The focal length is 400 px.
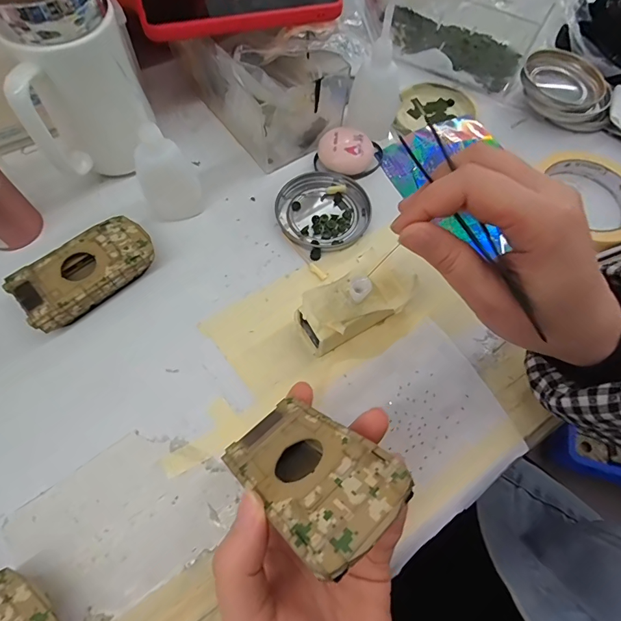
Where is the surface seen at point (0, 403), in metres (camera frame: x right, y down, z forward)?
(-0.212, 0.064, 0.275)

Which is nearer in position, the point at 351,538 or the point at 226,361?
the point at 351,538

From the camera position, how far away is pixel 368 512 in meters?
0.144

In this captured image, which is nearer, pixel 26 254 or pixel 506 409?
pixel 506 409

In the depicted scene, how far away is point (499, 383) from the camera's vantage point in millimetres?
287

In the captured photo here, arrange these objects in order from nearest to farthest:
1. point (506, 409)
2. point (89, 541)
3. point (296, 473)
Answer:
point (296, 473) → point (89, 541) → point (506, 409)

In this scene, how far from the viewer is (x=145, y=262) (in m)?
0.301

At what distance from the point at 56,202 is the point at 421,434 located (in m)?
0.350

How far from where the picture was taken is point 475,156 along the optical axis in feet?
0.636

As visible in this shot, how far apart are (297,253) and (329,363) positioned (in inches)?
3.80

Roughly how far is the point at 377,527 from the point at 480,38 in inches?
20.37

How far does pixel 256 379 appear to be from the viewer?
11.13 inches

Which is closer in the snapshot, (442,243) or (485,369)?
(442,243)

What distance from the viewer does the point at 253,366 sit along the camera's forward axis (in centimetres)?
28.6

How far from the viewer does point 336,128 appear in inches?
14.18

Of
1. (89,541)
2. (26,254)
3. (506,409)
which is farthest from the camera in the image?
(26,254)

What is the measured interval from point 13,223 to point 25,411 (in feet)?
0.476

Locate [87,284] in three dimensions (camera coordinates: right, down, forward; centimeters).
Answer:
(-15.9, -1.8, 28.6)

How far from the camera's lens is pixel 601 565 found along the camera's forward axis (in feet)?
0.827

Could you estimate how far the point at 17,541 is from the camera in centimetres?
23.7

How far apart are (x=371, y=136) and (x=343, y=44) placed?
8.0cm

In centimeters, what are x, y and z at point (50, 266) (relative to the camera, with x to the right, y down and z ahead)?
(-18.8, -3.2, 29.0)

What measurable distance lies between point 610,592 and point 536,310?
6.96 inches
